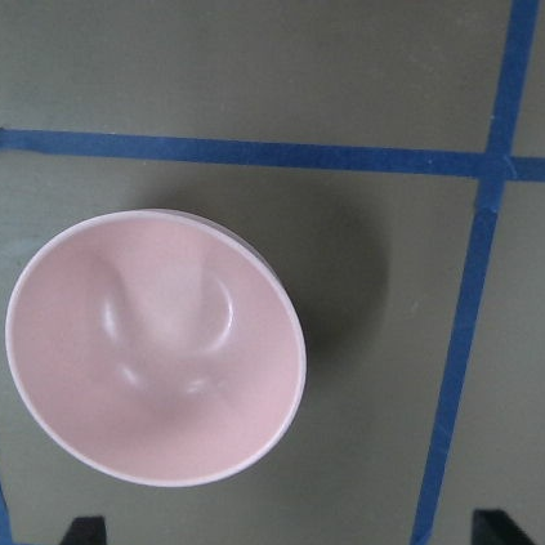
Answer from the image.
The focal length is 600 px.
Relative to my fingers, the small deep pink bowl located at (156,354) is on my left.
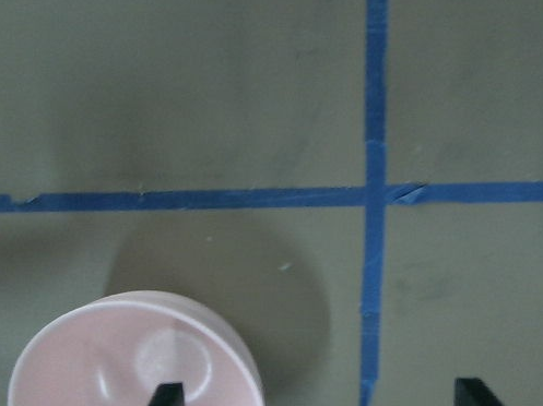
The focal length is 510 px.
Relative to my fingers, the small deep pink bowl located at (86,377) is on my left.
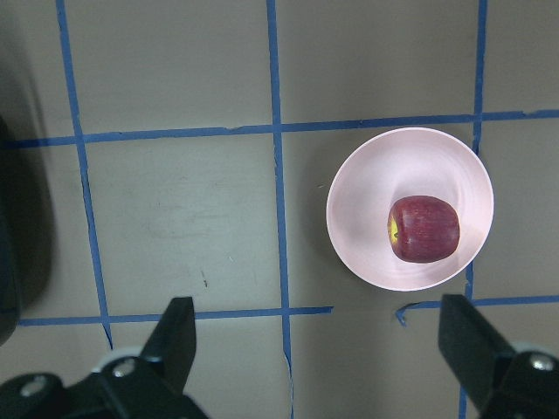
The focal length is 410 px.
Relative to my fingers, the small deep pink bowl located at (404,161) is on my right.
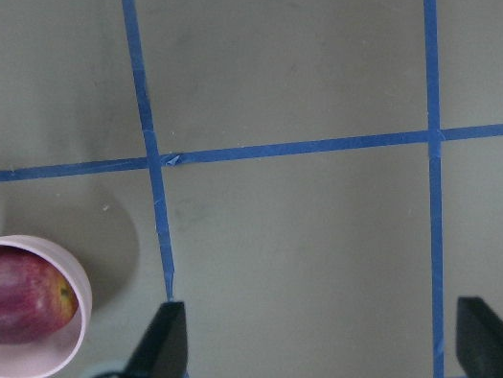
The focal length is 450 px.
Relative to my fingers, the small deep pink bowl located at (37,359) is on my left.
